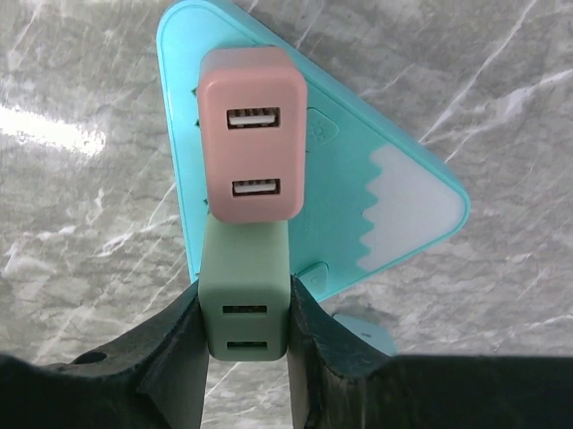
Operator: Reading across the image the way English is read, which one comes earlier, the green adapter or the teal power strip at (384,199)?
a) the green adapter
b) the teal power strip
Robot: a
Operator: If a cord tied at the lens exactly reached the teal power strip, would it be too short for the pink USB plug?
a) yes
b) no
Robot: b
Operator: Which way should a wrist camera swing, right or left, to re-center its view from the pink USB plug to the teal power strip?
a) left
b) right
Robot: b
Operator: Cropping away the upper part of the picture bit by bit, which of the green adapter or the pink USB plug is the last to remain?
a) the green adapter
b) the pink USB plug
Robot: a
